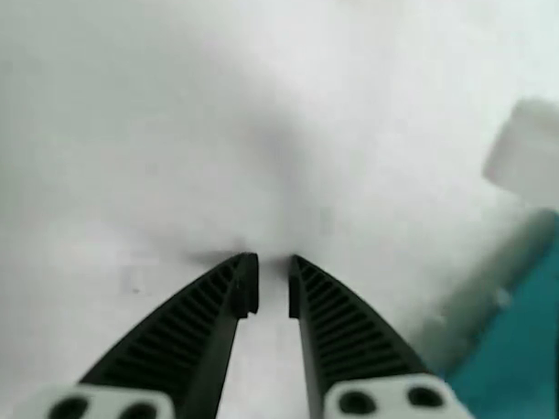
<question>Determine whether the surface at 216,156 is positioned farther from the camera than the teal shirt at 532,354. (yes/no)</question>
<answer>No</answer>
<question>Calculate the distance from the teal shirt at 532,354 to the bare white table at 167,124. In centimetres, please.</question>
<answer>~15.0 centimetres</answer>
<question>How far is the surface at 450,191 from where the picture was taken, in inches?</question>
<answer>~5.6 inches</answer>
